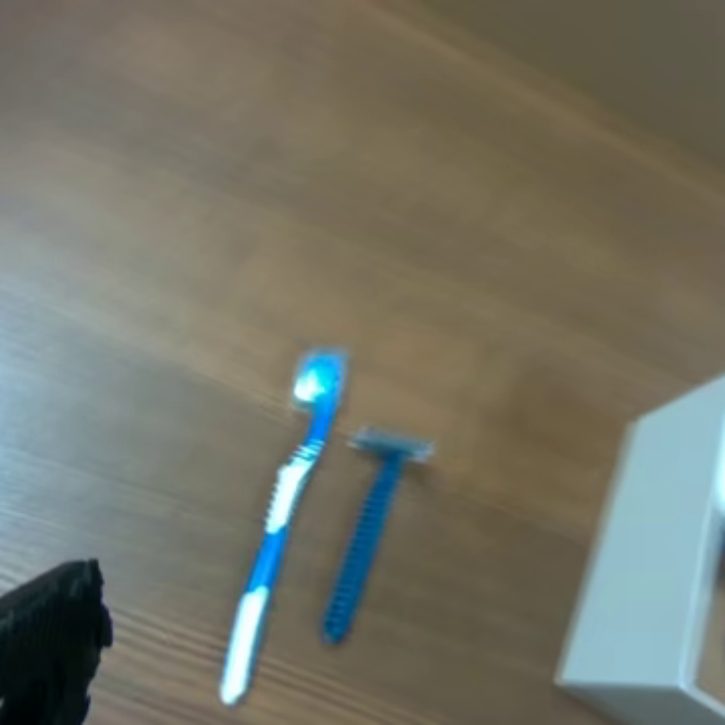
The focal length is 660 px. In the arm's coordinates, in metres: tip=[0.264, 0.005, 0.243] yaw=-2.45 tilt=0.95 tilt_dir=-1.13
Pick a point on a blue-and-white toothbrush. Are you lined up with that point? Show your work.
Blue-and-white toothbrush: pixel (321, 373)
Going straight down, the gripper lands at: (238, 653)
Offset right in the image ≈ 0.028 m
Offset up in the image ≈ 0.153 m
Image right, in the arm's axes = (cos(yaw), sin(yaw)) = (cos(-2.45), sin(-2.45)) = (-0.770, -0.638)
Image up, in the arm's axes = (-sin(yaw), cos(yaw)) = (0.638, -0.770)
Move = offset right · image right + offset up · image up = 0.028 · (-0.770, -0.638) + 0.153 · (0.638, -0.770) = (0.076, -0.136) m
Goal = tip + move = (0.264, 0.005) + (0.076, -0.136) = (0.340, -0.131) m
Distance to move = √(0.076² + (-0.136)²) = 0.156 m
Lined up (within 0.02 m)? 0.156 ≥ 0.02, so no
